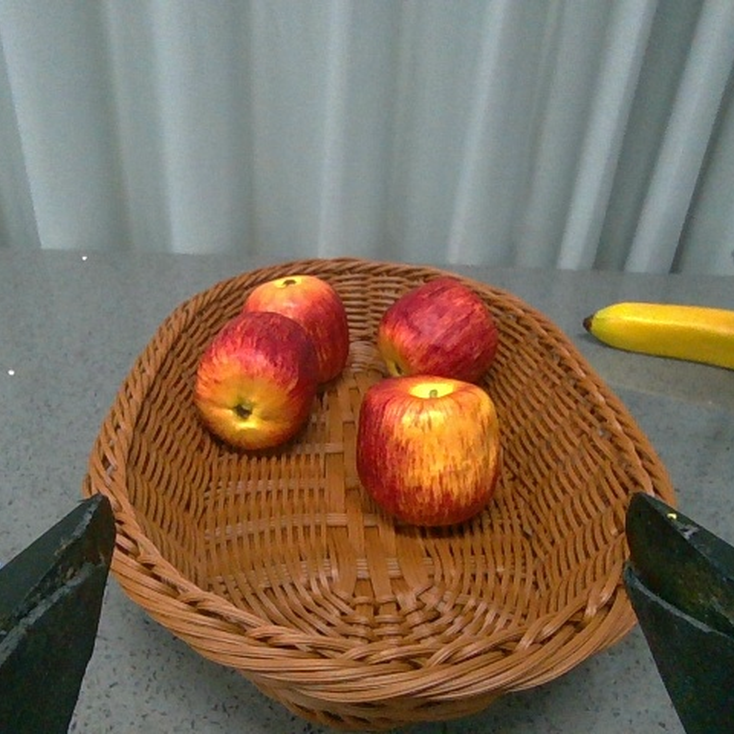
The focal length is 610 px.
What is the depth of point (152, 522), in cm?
24.7
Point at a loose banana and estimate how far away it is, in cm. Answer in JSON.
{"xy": [698, 337], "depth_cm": 45.8}
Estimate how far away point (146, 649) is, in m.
0.246
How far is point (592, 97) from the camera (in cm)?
58.6
